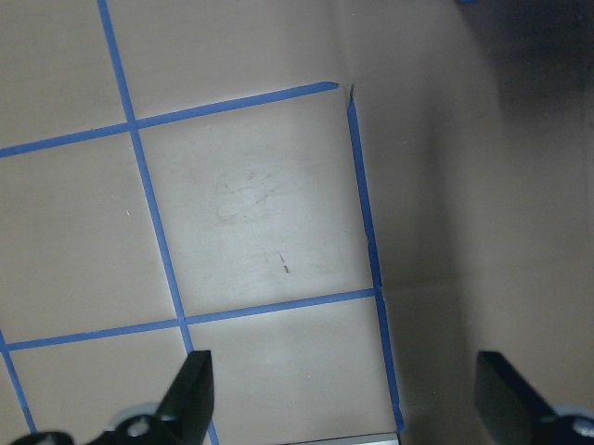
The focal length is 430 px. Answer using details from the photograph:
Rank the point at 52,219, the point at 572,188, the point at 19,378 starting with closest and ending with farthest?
1. the point at 572,188
2. the point at 52,219
3. the point at 19,378

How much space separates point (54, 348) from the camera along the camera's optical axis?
54.3cm

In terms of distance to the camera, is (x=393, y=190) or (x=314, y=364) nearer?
(x=393, y=190)

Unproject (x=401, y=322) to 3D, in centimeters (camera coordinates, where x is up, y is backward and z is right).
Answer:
(-11.7, -50.6, 11.8)

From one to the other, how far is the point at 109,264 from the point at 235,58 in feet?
0.924

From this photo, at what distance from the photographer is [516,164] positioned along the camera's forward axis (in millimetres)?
459

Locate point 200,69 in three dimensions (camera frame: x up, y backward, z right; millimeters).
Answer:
(165, -459, -107)

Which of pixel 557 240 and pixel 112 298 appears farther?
pixel 112 298

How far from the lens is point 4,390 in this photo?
0.562m

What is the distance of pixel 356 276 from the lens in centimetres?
49.7

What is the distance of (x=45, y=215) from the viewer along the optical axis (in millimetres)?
505

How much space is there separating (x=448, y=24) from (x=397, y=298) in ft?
0.982

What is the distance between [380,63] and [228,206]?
225 mm

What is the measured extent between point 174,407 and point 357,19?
426mm

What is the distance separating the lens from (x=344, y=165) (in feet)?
1.545

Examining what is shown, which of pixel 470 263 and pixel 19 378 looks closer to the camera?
pixel 470 263

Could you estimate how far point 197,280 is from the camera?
0.511 m

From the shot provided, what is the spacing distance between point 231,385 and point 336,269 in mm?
202

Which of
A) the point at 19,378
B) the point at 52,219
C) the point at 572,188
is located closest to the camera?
the point at 572,188

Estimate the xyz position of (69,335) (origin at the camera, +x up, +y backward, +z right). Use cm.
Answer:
(-14.1, -53.8, -29.1)

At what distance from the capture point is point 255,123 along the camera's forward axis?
0.468m

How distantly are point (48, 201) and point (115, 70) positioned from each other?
0.173 metres

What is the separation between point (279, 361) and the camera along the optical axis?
1.730ft
